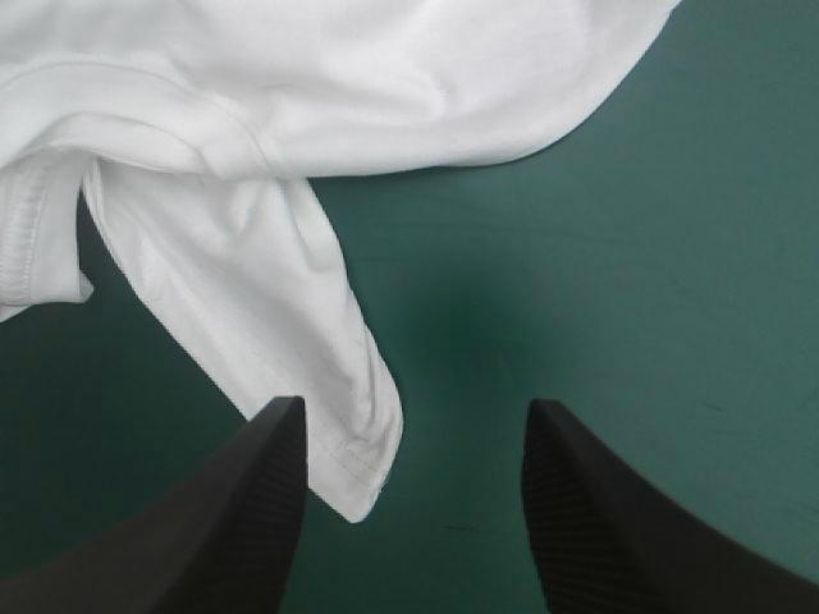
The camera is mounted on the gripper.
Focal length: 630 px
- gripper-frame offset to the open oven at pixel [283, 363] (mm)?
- can't see any open oven
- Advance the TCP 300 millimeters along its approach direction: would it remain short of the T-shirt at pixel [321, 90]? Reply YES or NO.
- NO
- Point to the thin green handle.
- can't see any thin green handle
